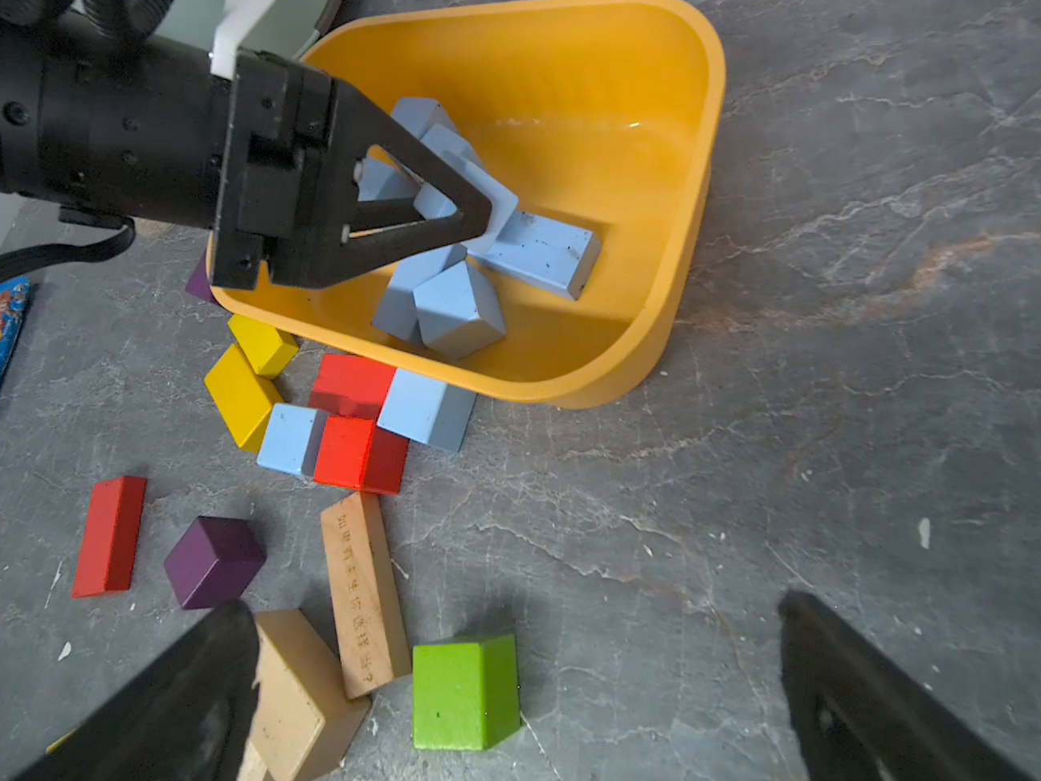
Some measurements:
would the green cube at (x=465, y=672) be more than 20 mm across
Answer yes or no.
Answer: yes
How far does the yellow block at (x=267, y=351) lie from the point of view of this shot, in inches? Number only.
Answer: 12.4
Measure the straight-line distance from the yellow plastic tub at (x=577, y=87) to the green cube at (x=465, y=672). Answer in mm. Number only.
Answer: 244
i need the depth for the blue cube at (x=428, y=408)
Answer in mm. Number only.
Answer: 236
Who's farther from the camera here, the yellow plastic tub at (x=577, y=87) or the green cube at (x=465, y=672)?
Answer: yellow plastic tub
